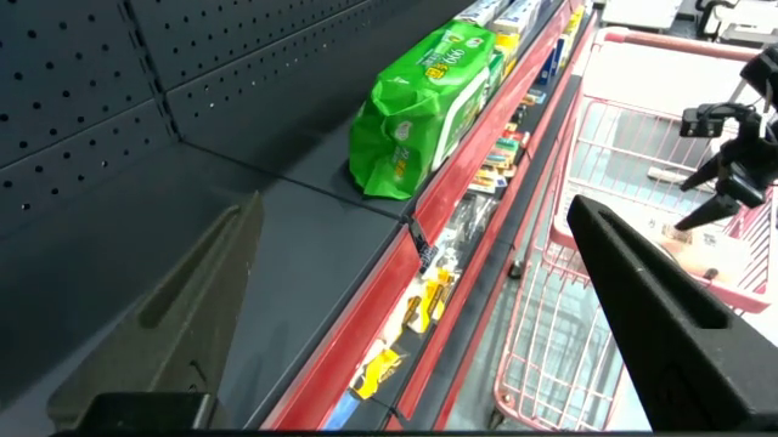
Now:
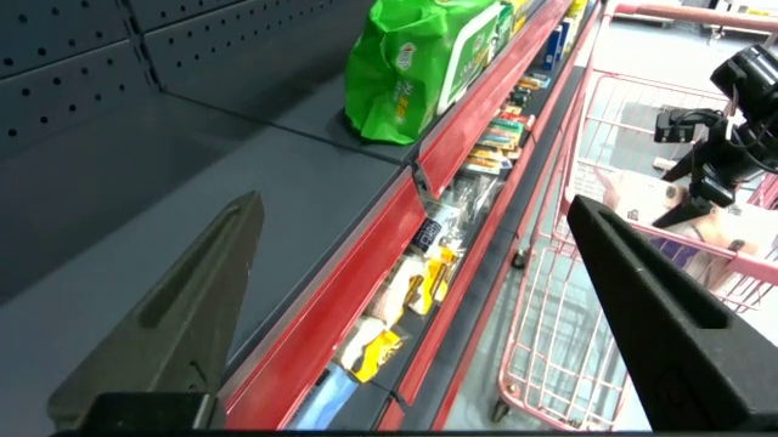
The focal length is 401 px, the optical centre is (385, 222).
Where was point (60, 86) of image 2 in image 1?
[95, 147]
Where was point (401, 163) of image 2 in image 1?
[399, 218]
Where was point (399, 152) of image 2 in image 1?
[397, 207]
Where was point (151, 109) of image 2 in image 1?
[171, 157]
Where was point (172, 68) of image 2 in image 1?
[190, 119]
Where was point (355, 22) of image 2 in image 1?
[360, 63]
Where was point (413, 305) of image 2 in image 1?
[412, 324]
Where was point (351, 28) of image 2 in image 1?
[357, 69]
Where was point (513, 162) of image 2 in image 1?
[508, 179]
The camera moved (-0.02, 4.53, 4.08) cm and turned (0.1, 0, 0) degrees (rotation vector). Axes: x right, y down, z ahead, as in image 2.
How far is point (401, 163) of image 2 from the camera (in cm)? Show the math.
In image 1: (399, 218)
Lens distortion: small
With the camera's turn undone = (399, 218) rotated by (-0.1, 0, 0) degrees = (399, 219)
Parallax in y = 219 - 163 = 56 px
Pixels from centre = 219 - 222 = -3 px
Depth = (focal length × move down - pixels from centre × move ahead) / parallax = (401 × 4.53 - (-3) × 4.08) / 56 = (1816.53 - (-12.24)) / 56 = 1828.77 / 56 = 32.7 cm
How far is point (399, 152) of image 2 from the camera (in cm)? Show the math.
In image 1: (397, 207)
Lens distortion: small
With the camera's turn undone = (397, 207) rotated by (-0.1, 0, 0) degrees = (397, 208)
Parallax in y = 208 - 152 = 56 px
Pixels from centre = 208 - 222 = -14 px
Depth = (focal length × move down - pixels from centre × move ahead) / parallax = (401 × 4.53 - (-14) × 4.08) / 56 = (1816.53 - (-57.12)) / 56 = 1873.65 / 56 = 33.5 cm
